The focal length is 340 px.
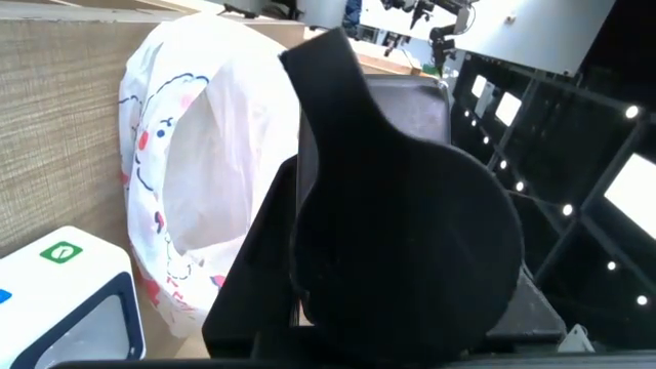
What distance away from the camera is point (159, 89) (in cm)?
23.9

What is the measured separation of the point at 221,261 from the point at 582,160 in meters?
4.518

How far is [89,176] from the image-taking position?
0.264m

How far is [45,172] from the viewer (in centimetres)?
22.6

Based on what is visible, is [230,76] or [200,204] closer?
[230,76]

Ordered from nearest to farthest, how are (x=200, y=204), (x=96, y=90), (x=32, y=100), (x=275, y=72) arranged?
1. (x=32, y=100)
2. (x=96, y=90)
3. (x=275, y=72)
4. (x=200, y=204)

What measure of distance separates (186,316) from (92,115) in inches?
8.90

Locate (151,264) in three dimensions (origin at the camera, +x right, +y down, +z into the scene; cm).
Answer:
(-15.5, 7.2, 29.5)

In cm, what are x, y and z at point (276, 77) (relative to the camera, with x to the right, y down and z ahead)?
(-5.2, -11.0, 34.7)

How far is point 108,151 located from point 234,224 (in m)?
0.232

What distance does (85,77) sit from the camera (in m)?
0.234

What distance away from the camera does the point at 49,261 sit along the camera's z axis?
0.207 meters

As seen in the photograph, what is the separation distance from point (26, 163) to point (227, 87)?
0.194 metres

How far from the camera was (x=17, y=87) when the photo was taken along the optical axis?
19.3cm

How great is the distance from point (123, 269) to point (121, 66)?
155 millimetres

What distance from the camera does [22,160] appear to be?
207mm

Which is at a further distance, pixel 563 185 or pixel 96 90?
pixel 563 185

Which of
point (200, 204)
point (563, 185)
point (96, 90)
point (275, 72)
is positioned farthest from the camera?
point (563, 185)

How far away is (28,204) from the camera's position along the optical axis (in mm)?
219

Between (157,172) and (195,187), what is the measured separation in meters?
0.190

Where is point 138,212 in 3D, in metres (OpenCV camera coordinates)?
(-0.147, 0.023, 0.261)

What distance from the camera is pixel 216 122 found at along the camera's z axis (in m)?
0.410

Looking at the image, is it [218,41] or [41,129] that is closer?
[41,129]
